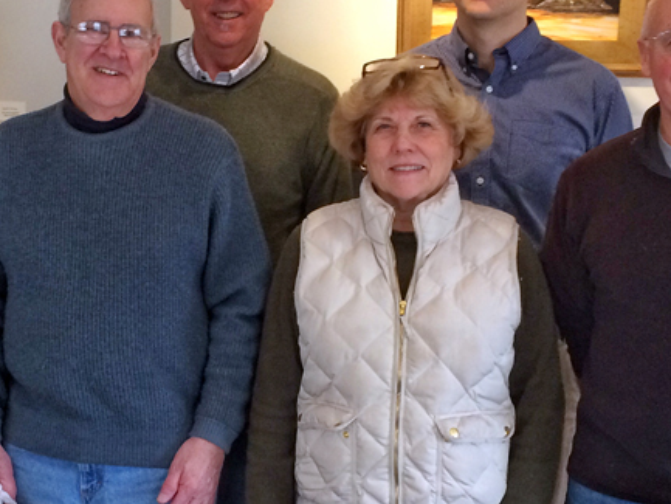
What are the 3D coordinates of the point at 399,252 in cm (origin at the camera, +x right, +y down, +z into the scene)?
(11, 0, 160)

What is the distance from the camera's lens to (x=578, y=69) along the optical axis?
80.5 inches

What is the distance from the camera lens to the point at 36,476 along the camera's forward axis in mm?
1602

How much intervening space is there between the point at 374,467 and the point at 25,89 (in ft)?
6.69

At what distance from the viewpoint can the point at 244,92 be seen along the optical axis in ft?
6.63

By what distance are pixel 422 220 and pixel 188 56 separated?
835mm

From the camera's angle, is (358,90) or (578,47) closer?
(358,90)

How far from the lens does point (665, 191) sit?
1.54 meters

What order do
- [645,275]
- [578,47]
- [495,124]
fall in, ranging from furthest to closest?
1. [578,47]
2. [495,124]
3. [645,275]

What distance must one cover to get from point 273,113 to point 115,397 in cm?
75

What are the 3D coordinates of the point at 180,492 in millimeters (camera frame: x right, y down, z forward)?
(-272, 420, 1591)

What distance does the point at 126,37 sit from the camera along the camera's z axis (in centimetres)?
157

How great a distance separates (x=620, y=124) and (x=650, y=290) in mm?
649

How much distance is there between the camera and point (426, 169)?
158cm

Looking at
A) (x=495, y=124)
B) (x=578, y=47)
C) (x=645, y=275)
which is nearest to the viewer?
(x=645, y=275)

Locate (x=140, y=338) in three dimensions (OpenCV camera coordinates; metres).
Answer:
(-0.34, 0.15, 1.57)

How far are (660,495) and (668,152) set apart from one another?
1.88ft

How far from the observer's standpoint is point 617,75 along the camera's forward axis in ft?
8.03

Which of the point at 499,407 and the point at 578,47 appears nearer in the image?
the point at 499,407

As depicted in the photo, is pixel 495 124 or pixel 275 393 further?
pixel 495 124

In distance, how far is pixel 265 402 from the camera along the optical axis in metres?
1.63

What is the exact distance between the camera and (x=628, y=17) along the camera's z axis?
2.40m

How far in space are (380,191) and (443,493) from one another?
529 millimetres
